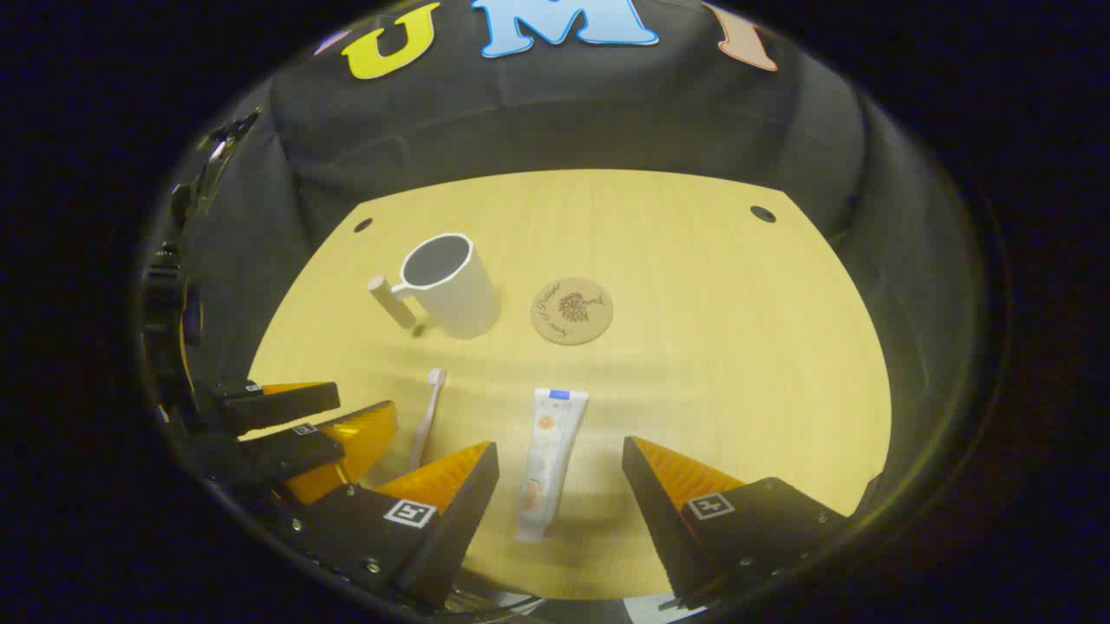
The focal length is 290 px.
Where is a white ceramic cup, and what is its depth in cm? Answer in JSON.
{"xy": [460, 289], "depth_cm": 21.1}
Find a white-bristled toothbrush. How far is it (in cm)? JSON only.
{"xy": [437, 375], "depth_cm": 24.2}
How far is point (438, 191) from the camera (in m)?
0.496
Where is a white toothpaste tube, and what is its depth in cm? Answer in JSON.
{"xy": [560, 404], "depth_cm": 21.3}
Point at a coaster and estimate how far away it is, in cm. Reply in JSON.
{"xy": [572, 304], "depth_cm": 27.5}
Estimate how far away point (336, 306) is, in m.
0.333
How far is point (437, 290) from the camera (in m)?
0.197
